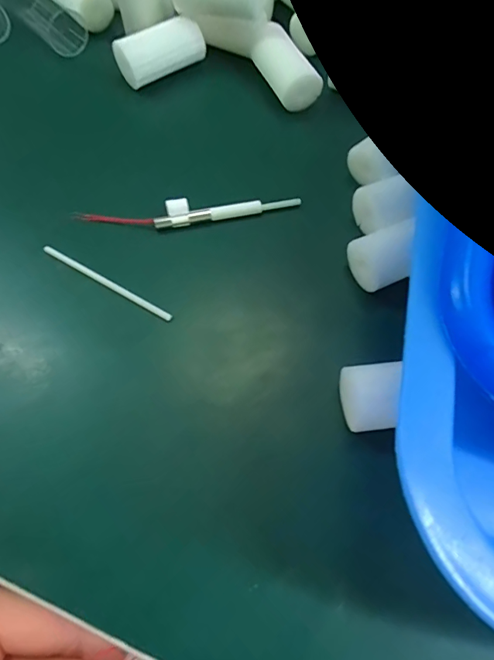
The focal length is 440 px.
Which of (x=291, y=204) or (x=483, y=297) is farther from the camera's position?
(x=291, y=204)

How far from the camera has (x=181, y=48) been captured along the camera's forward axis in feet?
0.704

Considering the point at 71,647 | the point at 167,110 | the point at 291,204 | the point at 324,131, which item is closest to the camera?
the point at 71,647

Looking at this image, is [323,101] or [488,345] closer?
[488,345]

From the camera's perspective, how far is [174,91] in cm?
23.4

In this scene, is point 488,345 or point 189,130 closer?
point 488,345

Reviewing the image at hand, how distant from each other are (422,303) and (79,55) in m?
0.226

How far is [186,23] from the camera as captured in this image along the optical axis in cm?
21.1

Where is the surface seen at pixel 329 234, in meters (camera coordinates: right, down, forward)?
(0.037, -0.043, 0.197)

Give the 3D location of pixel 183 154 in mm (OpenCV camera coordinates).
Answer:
(-38, -105, 265)

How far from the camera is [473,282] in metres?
0.105

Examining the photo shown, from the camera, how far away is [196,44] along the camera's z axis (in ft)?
0.714

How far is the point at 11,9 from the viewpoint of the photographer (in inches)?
9.16

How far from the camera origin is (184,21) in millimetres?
210

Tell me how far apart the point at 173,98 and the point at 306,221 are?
0.110 meters

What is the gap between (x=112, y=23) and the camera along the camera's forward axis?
0.238 m

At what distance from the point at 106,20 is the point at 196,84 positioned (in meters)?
0.060

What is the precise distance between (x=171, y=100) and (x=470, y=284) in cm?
19.7

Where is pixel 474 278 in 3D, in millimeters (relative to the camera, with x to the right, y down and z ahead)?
(54, -12, 105)

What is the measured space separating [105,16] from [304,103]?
4.74 inches

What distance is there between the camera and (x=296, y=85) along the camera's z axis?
0.663 feet

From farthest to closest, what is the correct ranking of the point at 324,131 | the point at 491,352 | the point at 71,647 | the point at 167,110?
the point at 167,110 → the point at 324,131 → the point at 71,647 → the point at 491,352

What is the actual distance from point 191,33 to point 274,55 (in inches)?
1.73
